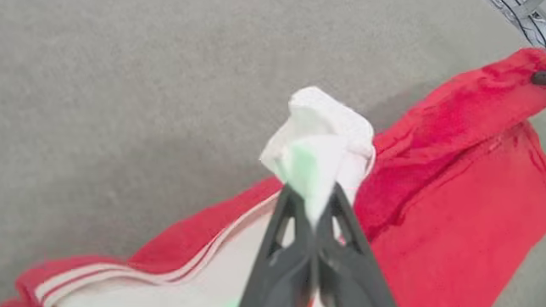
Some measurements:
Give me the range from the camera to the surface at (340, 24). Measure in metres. 0.450 m.
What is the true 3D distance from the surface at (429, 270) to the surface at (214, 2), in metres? 0.303 m.
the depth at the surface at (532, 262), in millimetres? 370 mm.
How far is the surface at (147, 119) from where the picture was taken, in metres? 0.302 m.
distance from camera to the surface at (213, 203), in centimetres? 28.1 cm.
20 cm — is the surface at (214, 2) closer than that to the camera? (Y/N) N.
